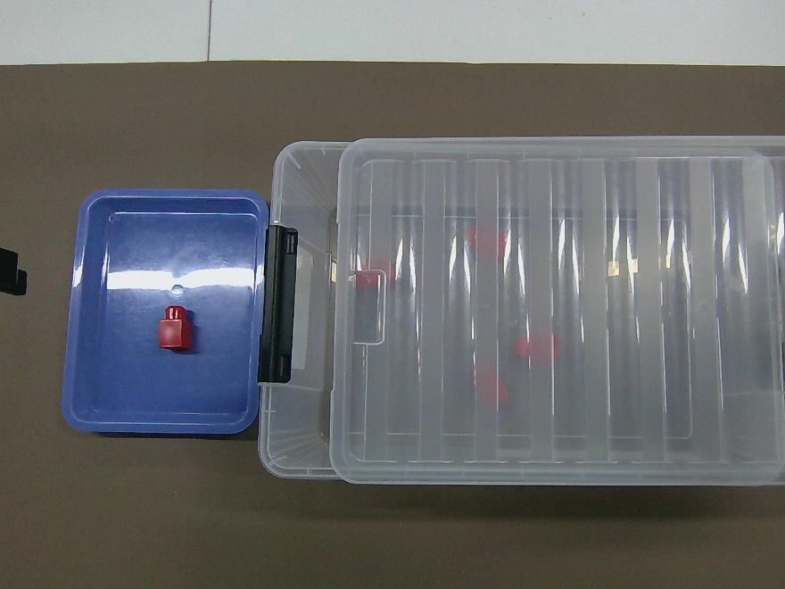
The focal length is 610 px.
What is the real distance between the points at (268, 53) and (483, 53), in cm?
31.7
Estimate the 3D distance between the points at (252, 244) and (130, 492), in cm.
37.3
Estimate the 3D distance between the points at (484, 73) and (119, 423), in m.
0.702
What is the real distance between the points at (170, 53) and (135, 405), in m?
0.515
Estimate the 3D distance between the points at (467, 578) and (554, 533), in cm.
13.1
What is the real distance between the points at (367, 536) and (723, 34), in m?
0.887
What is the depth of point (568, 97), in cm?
89.3
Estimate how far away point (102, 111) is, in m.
0.891
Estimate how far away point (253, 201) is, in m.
0.849
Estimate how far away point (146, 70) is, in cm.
89.9
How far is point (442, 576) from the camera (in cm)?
81.7
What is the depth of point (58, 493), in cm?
82.6
